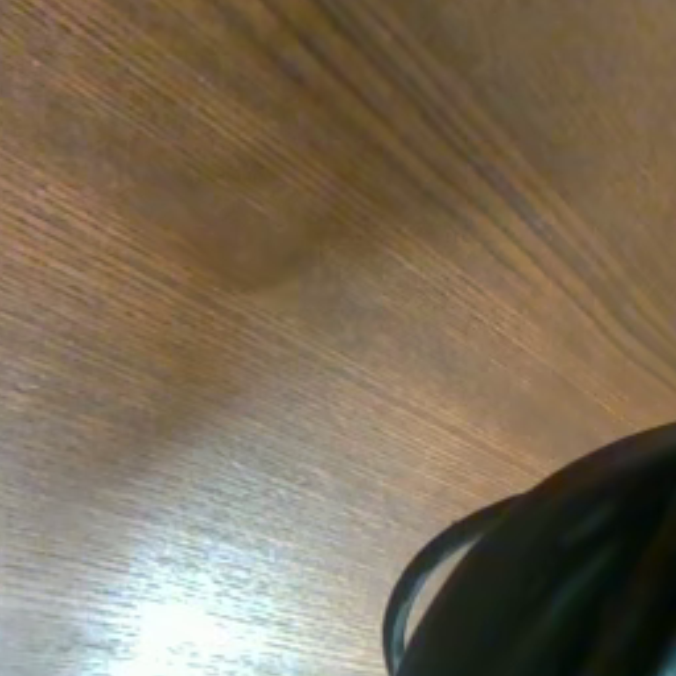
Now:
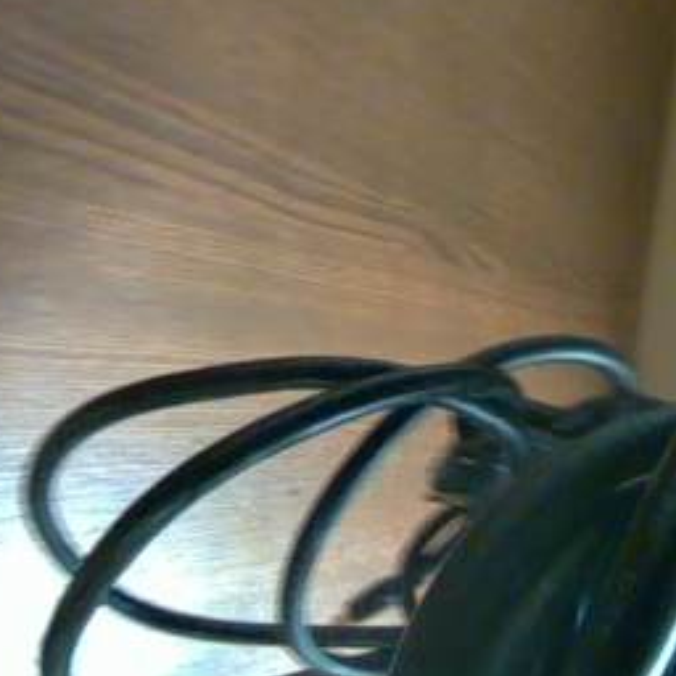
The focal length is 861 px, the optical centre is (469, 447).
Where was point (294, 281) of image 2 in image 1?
[589, 402]
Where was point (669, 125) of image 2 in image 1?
out of view
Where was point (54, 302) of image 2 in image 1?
[396, 343]
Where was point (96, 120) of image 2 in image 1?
[494, 197]
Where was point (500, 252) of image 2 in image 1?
out of view
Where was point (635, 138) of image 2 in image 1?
out of view
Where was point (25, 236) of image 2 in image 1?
[399, 276]
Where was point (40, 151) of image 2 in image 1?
[441, 208]
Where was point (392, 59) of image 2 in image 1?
out of view
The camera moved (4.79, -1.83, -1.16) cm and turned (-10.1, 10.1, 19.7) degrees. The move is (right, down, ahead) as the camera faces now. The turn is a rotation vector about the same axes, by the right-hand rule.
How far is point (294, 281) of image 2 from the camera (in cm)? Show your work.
Same point in image 1: (589, 402)
Lens distortion: small
Corrected for the turn = (589, 402) rotated by (10.1, -10.1, -19.7) degrees = (391, 237)
Disparity in x = 391 − 294 = 97 px
Pixels from centre = 391 − 469 = -78 px
Depth = (focal length × move right − pixels from centre × move ahead) ÷ disparity = (861 × 4.79 − (-78) × (-1.16)) ÷ 97 = (4124.19 − 90.48) ÷ 97 = 4033.71 ÷ 97 = 41.6 cm
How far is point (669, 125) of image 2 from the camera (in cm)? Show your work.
Same point in image 1: out of view, so can't triangulate
Estimated depth ≈ 87.3 cm
